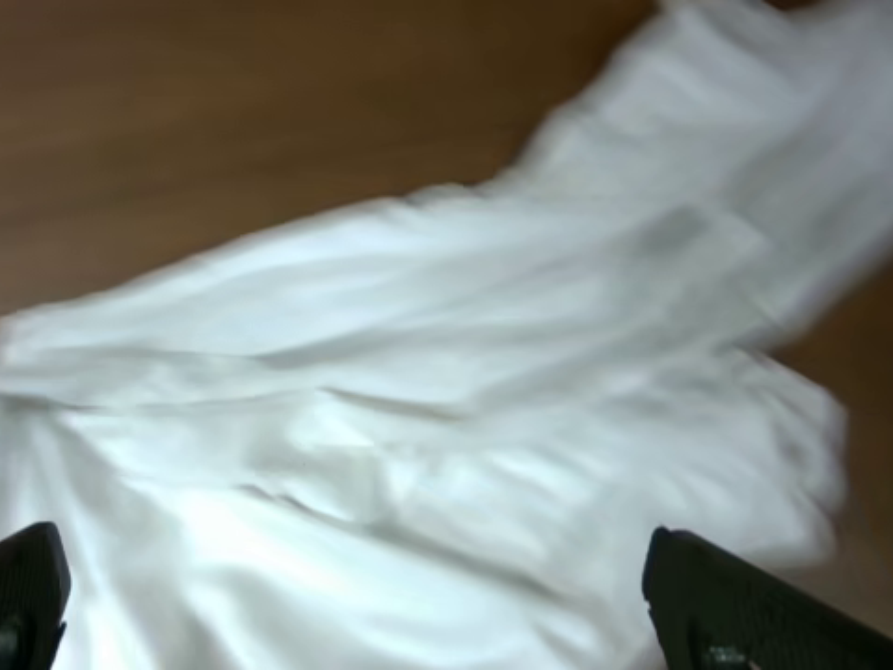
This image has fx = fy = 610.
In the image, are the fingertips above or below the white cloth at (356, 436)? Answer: below
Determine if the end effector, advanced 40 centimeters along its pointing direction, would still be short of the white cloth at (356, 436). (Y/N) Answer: N
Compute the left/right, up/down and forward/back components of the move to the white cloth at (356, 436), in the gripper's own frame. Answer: 0.7 centimeters left, then 8.8 centimeters down, then 16.3 centimeters forward
